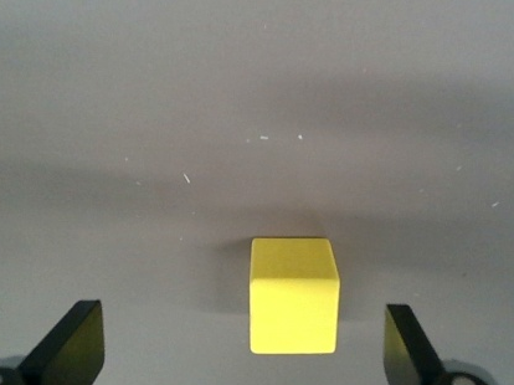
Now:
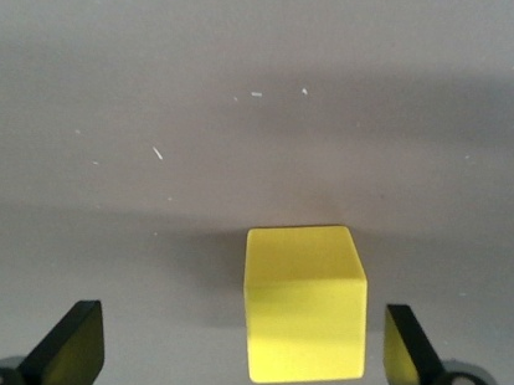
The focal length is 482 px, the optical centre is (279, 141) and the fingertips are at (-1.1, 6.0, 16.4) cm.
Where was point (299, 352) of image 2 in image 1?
[288, 332]
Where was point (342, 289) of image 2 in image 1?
[321, 287]
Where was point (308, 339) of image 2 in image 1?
[295, 322]
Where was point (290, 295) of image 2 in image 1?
[283, 290]
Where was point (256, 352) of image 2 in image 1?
[256, 331]
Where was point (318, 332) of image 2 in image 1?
[302, 317]
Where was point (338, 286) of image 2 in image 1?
[318, 284]
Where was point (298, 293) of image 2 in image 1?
[289, 289]
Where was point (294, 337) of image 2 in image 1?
[285, 320]
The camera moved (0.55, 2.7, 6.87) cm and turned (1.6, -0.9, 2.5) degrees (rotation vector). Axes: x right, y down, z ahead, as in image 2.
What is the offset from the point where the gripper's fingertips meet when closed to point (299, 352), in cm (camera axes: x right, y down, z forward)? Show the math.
Same point in image 1: (288, 332)
Lens distortion: small
With the camera's turn undone = (288, 332) rotated by (-1.6, 0.9, -2.5) degrees = (304, 347)
Shift in x = 304 - 299 = 5 px, too small to triangulate
Depth by eye ≈ 19.7 cm
Right of the camera = (x - centre x) · depth / focal length = (299 - 279) · 19.7 / 482 = 0.8 cm
Down from the camera = (y - centre y) · depth / focal length = (352 - 141) · 19.7 / 482 = 8.6 cm
Offset = (right, down, depth) - fingertips = (0.8, 8.6, 19.7) - (-1.1, 6.0, 16.4) = (1.9, 2.6, 3.3) cm
Would closing now pinch that exact spot? no
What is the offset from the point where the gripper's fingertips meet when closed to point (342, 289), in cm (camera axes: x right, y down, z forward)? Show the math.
Same point in image 1: (321, 287)
Lens distortion: small
With the camera's turn undone = (321, 287) rotated by (-1.6, 0.9, -2.5) degrees = (336, 300)
Shift in y = 300 - 289 = 11 px
Pixels from centre = 300 - 141 = 159 px
Depth = (focal length · move down - pixels from centre · move ahead) / shift = (482 · 2.7 - 159 · 6.87) / 11 = (1301.4 - 1092.33) / 11 = 209.07 / 11 = 19.0 cm
Right of the camera = (x - centre x) · depth / focal length = (342 - 279) · 19.0 / 482 = 2.5 cm
Down from the camera = (y - centre y) · depth / focal length = (289 - 141) · 19.0 / 482 = 5.8 cm
Offset = (right, down, depth) - fingertips = (2.5, 5.8, 19.0) - (-1.1, 6.0, 16.4) = (3.6, -0.2, 2.6) cm
Would closing now pinch that exact spot? no
